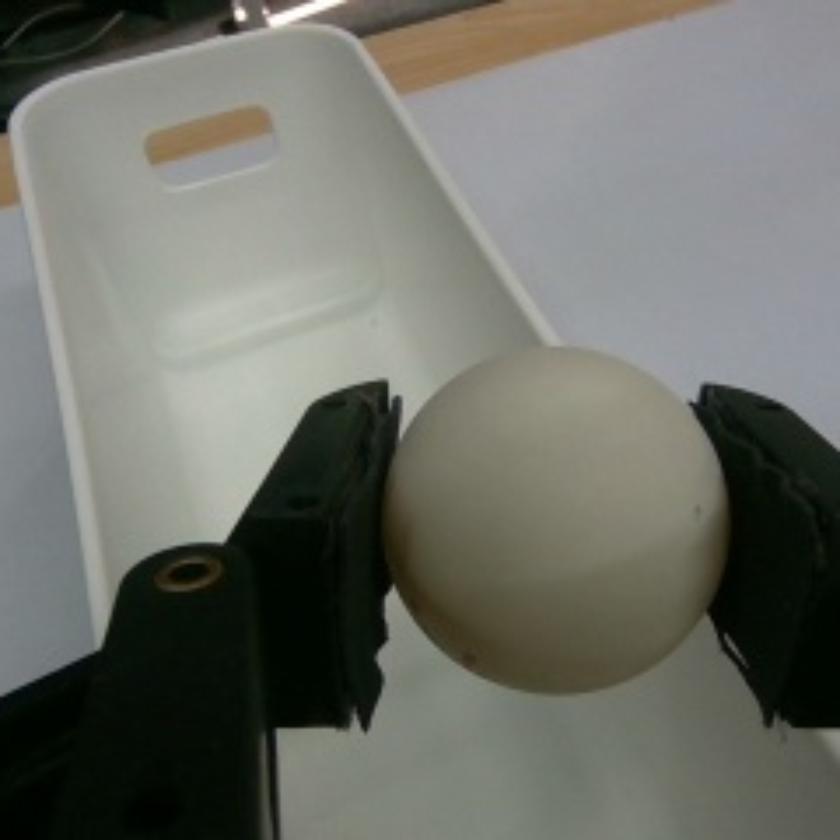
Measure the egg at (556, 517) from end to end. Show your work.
Physical size: about 4.0 cm
Edge pixels: (556, 348), (556, 691)
Apparent size = 691 - 348 = 343 px
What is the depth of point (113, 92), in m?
0.220
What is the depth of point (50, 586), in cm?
22.8
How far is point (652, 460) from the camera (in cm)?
8.4
